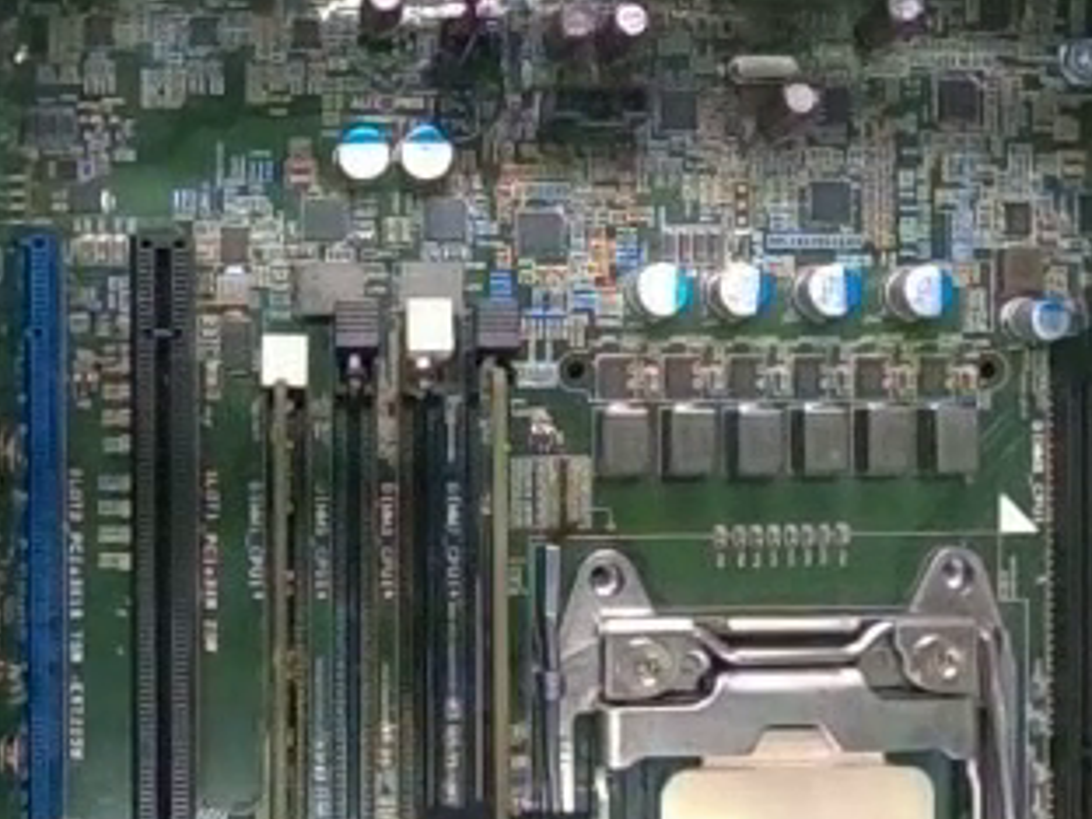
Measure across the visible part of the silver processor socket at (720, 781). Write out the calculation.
Actual size: about 7.2 cm
Opposite edges: (558, 784), (1016, 777)
Size in pixels = sqrt((1016 - 558)^2 + (784 - 777)^2) = 458 px
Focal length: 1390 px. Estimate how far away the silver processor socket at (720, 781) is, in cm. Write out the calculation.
Depth = focal length * actual size / size in pixels = 1390 * 7.2 / 458 = 21.9 cm
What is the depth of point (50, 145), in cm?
21.3
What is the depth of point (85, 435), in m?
0.21
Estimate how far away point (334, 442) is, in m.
0.21
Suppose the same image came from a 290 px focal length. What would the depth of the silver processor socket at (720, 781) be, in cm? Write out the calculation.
Depth = focal length * actual size / size in pixels = 290 * 7.2 / 458 = 4.6 cm
